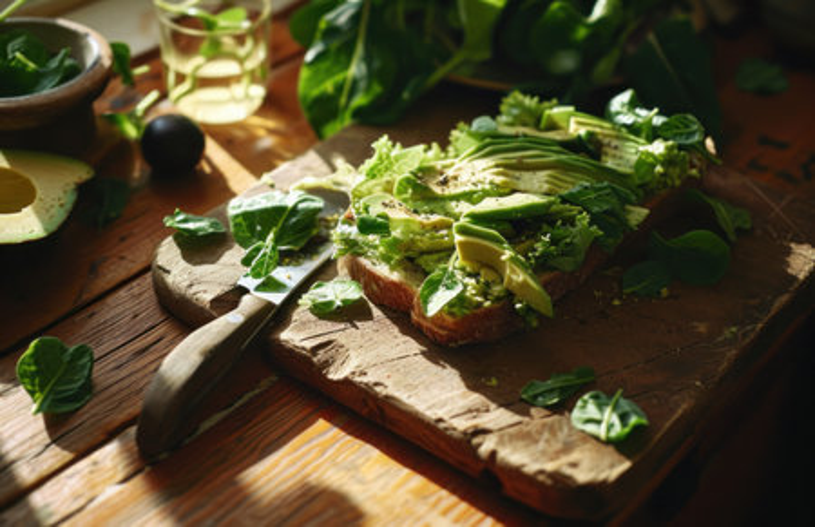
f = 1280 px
depth from camera for the avocado slice at (502, 263)
Reply in plain English. The camera is 57.0 cm from the avocado slice at (502, 263).
Compared to 8 cm, is the green leafy garnish at (272, 227) wider? Answer yes or no. no
the black olive at (172, 145) how wide
Reply in plain English. About 3.3 cm across.
